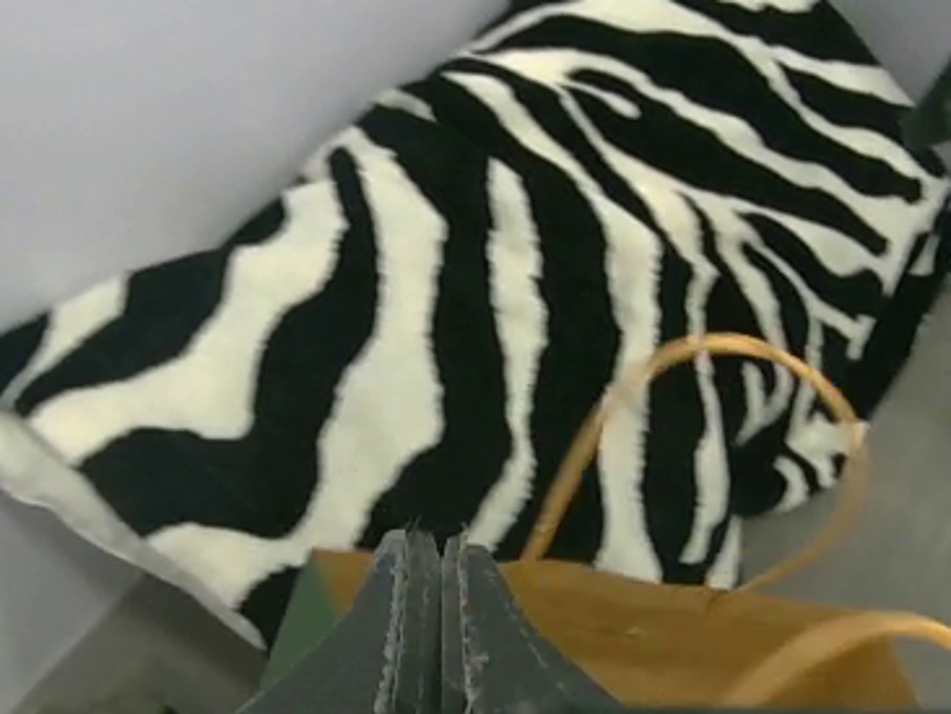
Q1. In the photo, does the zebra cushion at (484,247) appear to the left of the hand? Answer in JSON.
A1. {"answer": false}

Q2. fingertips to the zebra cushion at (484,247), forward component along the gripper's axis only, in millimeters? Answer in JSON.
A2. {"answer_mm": 312}

